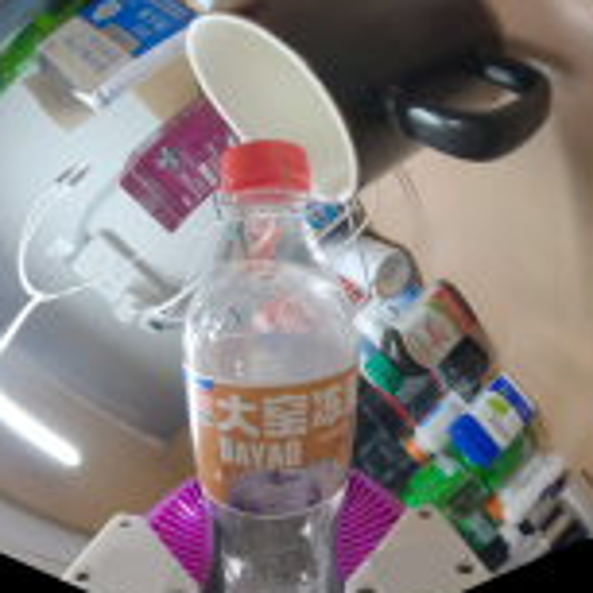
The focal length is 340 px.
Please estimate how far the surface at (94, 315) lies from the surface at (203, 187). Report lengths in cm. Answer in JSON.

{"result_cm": 34.0}

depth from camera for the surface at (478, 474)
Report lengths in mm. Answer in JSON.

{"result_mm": 316}

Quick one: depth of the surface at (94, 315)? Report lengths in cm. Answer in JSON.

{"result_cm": 53.4}

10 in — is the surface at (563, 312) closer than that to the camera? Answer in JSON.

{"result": true}

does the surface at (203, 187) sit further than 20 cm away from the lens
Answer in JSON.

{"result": true}

